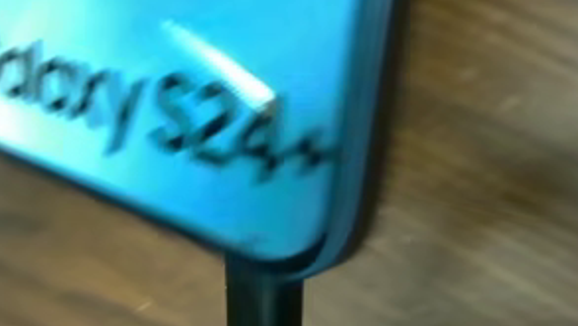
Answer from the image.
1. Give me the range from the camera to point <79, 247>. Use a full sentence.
From the viewpoint of this photo, point <79, 247> is 0.213 m away.
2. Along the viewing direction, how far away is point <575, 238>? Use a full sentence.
Relative to the camera, point <575, 238> sits at a depth of 0.154 m.
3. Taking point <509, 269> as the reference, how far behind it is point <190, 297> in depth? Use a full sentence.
Along the optical axis, point <190, 297> is offset behind point <509, 269> by 0.036 m.
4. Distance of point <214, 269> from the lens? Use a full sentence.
The estimated depth of point <214, 269> from the camera is 0.193 m.
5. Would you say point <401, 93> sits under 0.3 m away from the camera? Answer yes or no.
Yes.
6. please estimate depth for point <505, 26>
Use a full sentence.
From where the picture was taken, point <505, 26> is about 0.164 m away.
